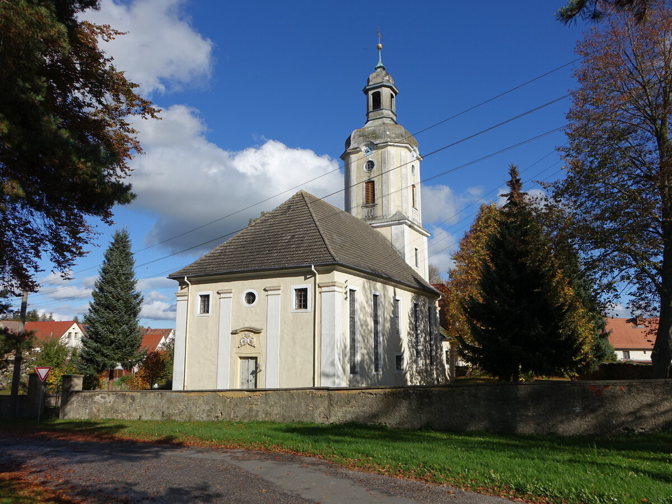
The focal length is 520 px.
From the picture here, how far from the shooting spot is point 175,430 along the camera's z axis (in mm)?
15078

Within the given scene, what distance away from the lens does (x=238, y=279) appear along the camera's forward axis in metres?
23.7

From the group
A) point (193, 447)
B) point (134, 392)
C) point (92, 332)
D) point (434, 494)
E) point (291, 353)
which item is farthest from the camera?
point (92, 332)

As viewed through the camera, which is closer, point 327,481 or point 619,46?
point 327,481

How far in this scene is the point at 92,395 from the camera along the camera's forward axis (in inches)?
786

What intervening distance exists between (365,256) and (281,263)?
5.09 metres

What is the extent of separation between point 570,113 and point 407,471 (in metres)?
14.0

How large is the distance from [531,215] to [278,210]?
42.5ft

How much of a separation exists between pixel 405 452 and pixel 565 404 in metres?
4.65

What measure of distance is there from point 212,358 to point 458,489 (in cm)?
1716

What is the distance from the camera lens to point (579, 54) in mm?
17891

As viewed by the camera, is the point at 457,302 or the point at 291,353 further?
the point at 457,302

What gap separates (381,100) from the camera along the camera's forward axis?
120 feet

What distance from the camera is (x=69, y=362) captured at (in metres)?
37.9

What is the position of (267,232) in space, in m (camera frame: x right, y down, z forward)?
(-3.36, -0.97, 25.53)

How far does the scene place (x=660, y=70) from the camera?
16531 mm

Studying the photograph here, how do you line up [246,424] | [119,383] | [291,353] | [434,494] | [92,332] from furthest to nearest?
[119,383] → [92,332] → [291,353] → [246,424] → [434,494]

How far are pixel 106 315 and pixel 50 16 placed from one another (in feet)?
85.6

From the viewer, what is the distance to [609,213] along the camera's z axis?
16391mm

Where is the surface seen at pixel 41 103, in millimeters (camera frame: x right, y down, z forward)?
(-5043, -2548, 8945)

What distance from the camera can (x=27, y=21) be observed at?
7500mm

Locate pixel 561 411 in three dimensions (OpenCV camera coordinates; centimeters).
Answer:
(539, 382, 1248)

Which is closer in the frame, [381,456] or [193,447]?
[381,456]
